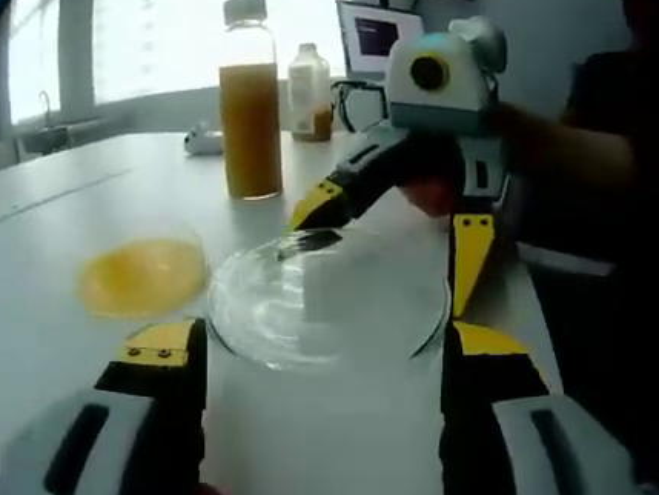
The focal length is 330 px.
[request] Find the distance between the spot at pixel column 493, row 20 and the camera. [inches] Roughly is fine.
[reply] 32 inches
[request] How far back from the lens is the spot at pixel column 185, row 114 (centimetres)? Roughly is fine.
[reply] 146 centimetres
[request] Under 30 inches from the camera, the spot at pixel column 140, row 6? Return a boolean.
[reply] false
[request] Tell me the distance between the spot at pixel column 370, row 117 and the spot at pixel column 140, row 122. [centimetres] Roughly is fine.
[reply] 138 centimetres
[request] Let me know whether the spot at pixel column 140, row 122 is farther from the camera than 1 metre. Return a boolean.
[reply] true
